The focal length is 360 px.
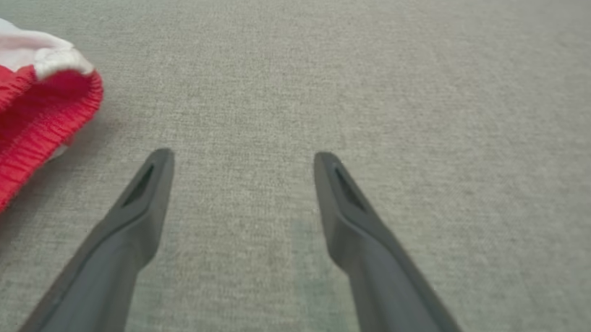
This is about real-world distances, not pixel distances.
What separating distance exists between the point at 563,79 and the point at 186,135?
0.658ft

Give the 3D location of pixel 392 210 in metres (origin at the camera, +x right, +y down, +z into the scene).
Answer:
(0.034, 0.015, 0.134)

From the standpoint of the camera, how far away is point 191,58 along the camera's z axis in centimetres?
19.2

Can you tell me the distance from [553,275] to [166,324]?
121 mm

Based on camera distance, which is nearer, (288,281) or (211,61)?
(288,281)

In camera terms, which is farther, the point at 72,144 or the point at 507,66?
the point at 507,66

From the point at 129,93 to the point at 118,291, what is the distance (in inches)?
4.96

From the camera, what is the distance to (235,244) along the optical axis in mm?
119

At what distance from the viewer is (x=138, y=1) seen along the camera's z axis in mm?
249

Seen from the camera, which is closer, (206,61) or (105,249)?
(105,249)

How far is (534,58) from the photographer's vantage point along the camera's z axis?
0.217 metres

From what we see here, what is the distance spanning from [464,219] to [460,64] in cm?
11.0

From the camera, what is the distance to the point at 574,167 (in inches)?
6.17

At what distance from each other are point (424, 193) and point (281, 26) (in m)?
0.145

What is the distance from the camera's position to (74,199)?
0.124 m

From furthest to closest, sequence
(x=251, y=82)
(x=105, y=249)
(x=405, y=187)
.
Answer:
(x=251, y=82) → (x=405, y=187) → (x=105, y=249)

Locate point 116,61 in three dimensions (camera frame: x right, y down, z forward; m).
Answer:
(-0.102, -0.060, 0.186)

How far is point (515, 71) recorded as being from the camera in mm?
205

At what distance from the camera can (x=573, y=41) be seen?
237 mm

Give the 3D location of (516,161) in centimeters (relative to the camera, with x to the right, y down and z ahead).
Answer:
(8.9, -0.2, 15.6)

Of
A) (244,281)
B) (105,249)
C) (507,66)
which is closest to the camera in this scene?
(105,249)

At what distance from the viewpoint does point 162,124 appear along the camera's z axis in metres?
0.153

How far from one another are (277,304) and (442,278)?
52mm
